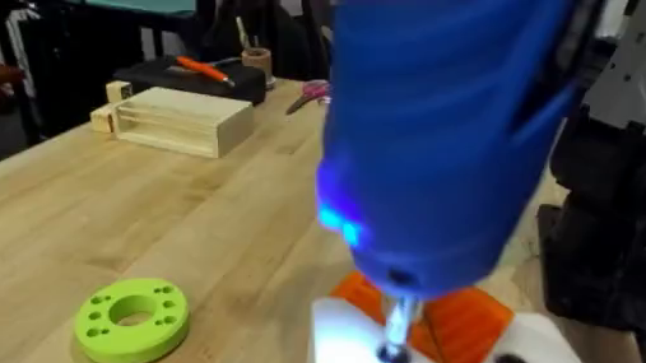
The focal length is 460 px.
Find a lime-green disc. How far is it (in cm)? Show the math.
Position in the image: (122, 345)
Endpoints: (75, 322), (187, 322)
Size in pixels = 187 - 75 = 112 px
Actual size ~ 8.7 cm
Depth = focal length * actual size / size in pixels = 460 * 8.7 / 112 = 35.7 cm
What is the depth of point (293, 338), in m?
0.38
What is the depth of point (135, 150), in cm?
68.9
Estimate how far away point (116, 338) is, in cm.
35.1
